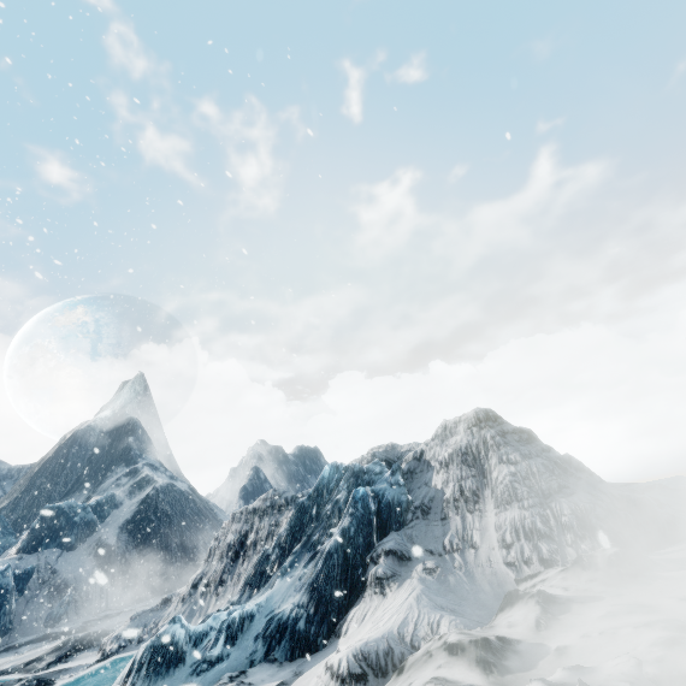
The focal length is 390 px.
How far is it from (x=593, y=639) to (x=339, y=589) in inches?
299

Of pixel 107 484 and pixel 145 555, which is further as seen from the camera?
pixel 107 484

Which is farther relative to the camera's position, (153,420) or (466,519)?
(153,420)

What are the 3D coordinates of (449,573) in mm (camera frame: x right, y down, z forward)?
(2785, 6072, 10200)

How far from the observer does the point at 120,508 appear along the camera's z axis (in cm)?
4214

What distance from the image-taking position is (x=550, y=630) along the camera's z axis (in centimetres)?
574

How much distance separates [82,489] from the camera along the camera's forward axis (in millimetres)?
50028

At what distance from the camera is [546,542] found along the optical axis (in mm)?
9570

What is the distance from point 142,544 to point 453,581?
36.7 m

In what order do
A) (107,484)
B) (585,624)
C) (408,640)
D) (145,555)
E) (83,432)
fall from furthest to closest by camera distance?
(83,432) → (107,484) → (145,555) → (408,640) → (585,624)

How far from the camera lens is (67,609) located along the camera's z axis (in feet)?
97.2

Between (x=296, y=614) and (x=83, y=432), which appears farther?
(x=83, y=432)

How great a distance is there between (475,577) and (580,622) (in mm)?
4509

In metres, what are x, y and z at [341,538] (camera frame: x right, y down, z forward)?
(-0.06, 6.25, 12.34)

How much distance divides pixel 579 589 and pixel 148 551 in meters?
39.6

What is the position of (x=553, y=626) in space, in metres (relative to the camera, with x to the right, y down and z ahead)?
(3.13, 4.24, 5.82)

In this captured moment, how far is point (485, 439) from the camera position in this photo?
13.4m

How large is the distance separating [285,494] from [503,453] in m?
12.5

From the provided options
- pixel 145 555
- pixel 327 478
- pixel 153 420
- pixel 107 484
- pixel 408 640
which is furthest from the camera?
pixel 153 420

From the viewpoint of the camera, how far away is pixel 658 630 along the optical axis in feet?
15.1

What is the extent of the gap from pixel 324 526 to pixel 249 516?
779 centimetres

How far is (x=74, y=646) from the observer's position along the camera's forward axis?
17703mm

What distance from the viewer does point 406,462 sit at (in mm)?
17164
